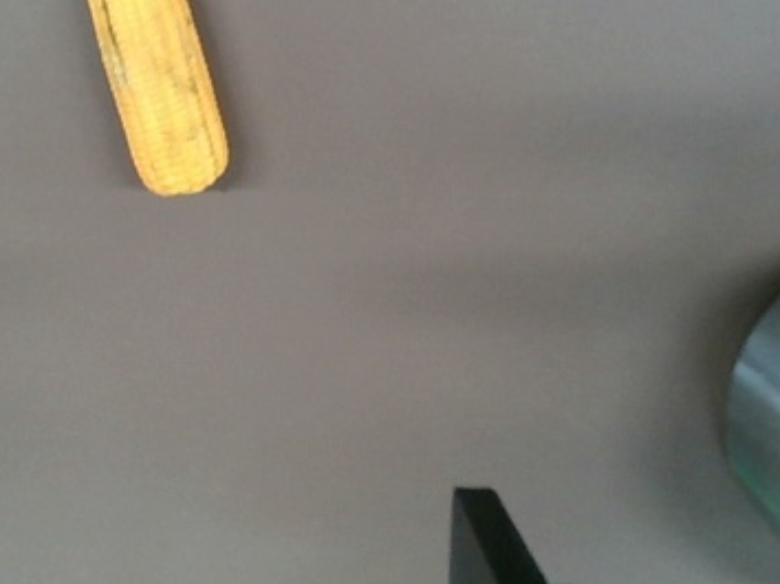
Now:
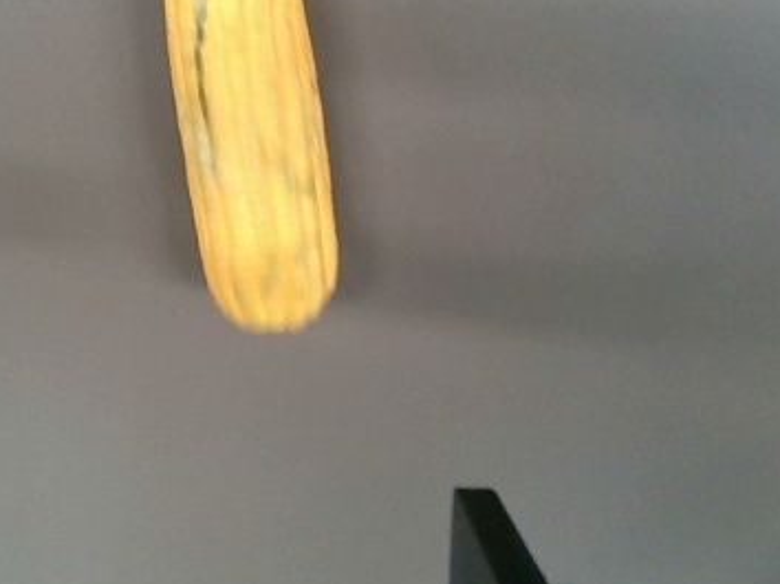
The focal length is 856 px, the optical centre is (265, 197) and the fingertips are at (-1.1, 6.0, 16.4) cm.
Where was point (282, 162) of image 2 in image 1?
[170, 70]
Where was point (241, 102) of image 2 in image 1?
[135, 31]
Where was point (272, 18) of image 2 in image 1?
out of view
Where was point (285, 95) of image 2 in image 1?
[166, 25]
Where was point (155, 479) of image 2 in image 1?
[124, 346]
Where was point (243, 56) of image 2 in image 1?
out of view
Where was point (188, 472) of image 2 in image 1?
[148, 337]
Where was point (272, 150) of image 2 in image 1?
[161, 63]
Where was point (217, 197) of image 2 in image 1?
[128, 98]
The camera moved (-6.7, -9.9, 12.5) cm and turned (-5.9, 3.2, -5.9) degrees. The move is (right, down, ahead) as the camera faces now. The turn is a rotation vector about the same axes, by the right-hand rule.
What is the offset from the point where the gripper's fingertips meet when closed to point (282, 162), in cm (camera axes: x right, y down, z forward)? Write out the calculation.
In image 1: (170, 70)
Lens distortion: small
Corrected for the turn = (170, 70) rotated by (5.9, -3.2, 5.9) degrees = (137, -35)
Parallax in y = -35 - 162 = -197 px
Pixels from centre = -35 - 197 = -232 px
Depth = (focal length · move down - pixels from centre · move ahead) / parallax = (856 · (-9.9) - (-232) · 12.5) / (-197) = (-8474.4 - (-2900)) / (-197) = -5574.4 / (-197) = 28.3 cm
Right of the camera = (x - centre x) · depth / focal length = (282 - 265) · 28.3 / 856 = 0.6 cm
Down from the camera = (y - centre y) · depth / focal length = (162 - 197) · 28.3 / 856 = -1.2 cm
From the fingertips = (right, down, depth) - fingertips = (0.6, -1.2, 28.3) - (-1.1, 6.0, 16.4) = (1.7, -7.2, 11.9) cm
Between the fingers? no
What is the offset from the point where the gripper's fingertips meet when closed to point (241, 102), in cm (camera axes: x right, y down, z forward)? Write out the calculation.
In image 1: (135, 31)
Lens distortion: small
Corrected for the turn = (135, 31) rotated by (5.9, -3.2, 5.9) degrees = (105, -80)
Parallax in y = -80 - 102 = -182 px
Pixels from centre = -80 - 197 = -277 px
Depth = (focal length · move down - pixels from centre · move ahead) / parallax = (856 · (-9.9) - (-277) · 12.5) / (-182) = (-8474.4 - (-3462.5)) / (-182) = -5011.9 / (-182) = 27.5 cm
Right of the camera = (x - centre x) · depth / focal length = (241 - 265) · 27.5 / 856 = -0.8 cm
Down from the camera = (y - centre y) · depth / focal length = (102 - 197) · 27.5 / 856 = -3.1 cm
From the fingertips = (right, down, depth) - fingertips = (-0.8, -3.1, 27.5) - (-1.1, 6.0, 16.4) = (0.3, -9.1, 11.1) cm
Between the fingers? no
